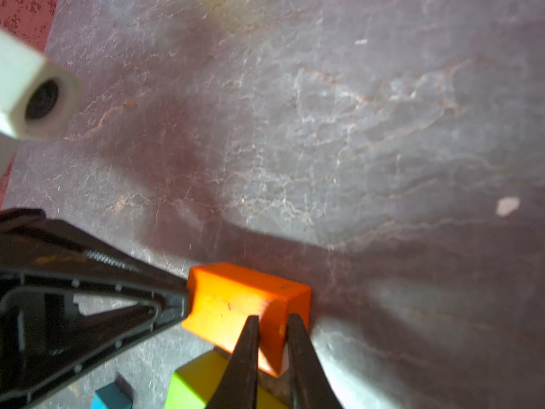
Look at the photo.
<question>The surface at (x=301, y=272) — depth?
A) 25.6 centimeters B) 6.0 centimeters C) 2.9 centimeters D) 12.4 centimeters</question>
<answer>D</answer>
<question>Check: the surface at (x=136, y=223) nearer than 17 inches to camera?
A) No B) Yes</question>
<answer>B</answer>
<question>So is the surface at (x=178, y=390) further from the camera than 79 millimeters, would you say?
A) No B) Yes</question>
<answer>B</answer>
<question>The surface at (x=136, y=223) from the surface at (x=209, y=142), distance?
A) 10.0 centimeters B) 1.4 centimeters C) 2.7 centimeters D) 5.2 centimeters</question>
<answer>A</answer>
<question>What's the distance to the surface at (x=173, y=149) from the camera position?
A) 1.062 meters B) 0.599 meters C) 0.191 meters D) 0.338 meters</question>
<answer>C</answer>
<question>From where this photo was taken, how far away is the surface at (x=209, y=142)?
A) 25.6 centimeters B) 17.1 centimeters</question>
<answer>B</answer>
